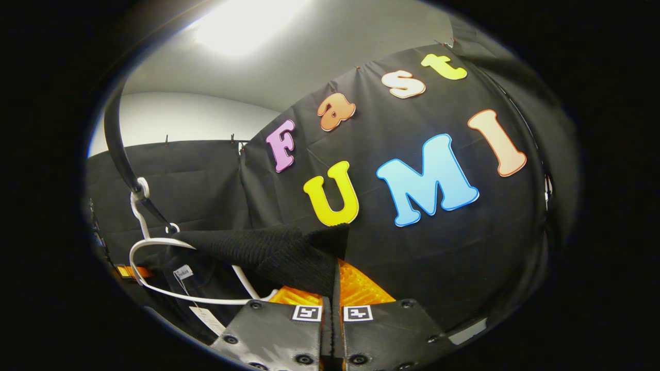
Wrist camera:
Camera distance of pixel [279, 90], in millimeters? Approximately 2357 millimeters.
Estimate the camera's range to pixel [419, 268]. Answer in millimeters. Approximately 559 millimeters.
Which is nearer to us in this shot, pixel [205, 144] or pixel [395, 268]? Pixel [395, 268].
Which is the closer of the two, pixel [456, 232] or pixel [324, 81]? Pixel [456, 232].
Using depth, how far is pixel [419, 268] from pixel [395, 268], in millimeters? Approximately 111 millimeters.
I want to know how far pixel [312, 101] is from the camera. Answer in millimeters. Approximately 982 millimeters.
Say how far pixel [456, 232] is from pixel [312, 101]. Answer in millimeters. Approximately 1178 millimeters.
